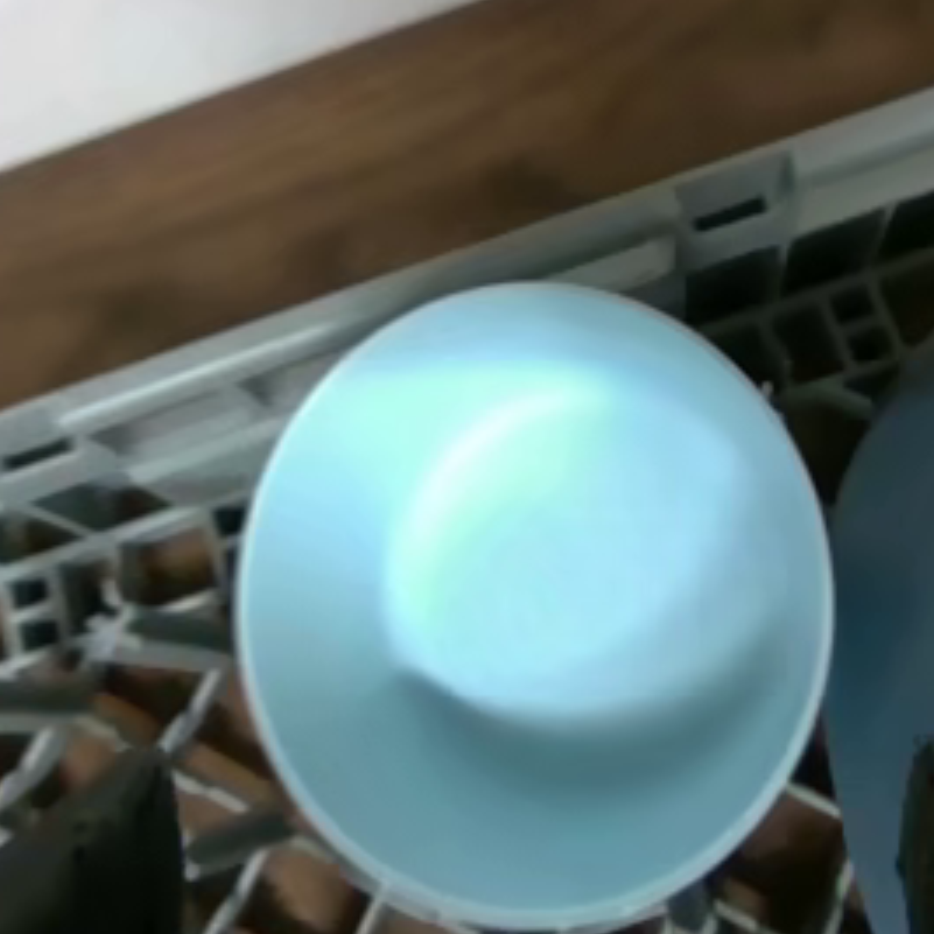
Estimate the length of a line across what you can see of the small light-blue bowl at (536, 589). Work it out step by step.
Physical span ≈ 12.0 cm
Edge pixels: (535, 285), (535, 928)
Apparent span = 928 − 285 = 643 px
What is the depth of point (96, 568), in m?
0.356
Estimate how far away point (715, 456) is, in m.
0.237
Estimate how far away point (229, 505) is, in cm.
35.2
